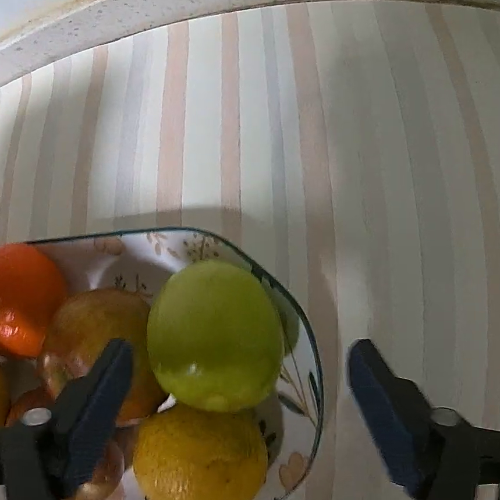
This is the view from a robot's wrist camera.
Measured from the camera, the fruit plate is 18 centimeters away.
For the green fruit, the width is 5 centimeters.
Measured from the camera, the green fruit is 12 centimeters away.
